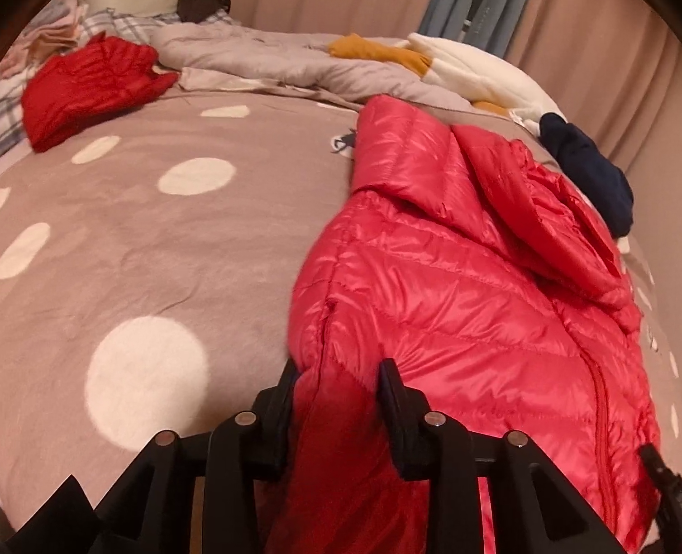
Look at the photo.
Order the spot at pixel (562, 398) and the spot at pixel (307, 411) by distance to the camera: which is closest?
Between the spot at pixel (562, 398) and the spot at pixel (307, 411), the one that comes first in depth is the spot at pixel (307, 411).
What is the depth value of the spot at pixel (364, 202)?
The distance between the lens and the spot at pixel (364, 202) is 6.9 in.
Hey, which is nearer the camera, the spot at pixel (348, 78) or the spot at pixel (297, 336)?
Comparing how far the spot at pixel (348, 78) and the spot at pixel (297, 336) are from the camera, the nearer is the spot at pixel (297, 336).
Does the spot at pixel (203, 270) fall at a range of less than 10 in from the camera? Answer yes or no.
Yes.
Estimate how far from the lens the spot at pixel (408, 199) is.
From where the picture was taken, the spot at pixel (408, 199) is about 7.1 in away.
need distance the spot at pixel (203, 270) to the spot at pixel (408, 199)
The vector from the spot at pixel (203, 270) to the spot at pixel (408, 199) has a length of 5.4 in.
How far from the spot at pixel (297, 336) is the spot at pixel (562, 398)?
The direct distance between the spot at pixel (562, 398) and the spot at pixel (297, 336) works out to 6.3 in.
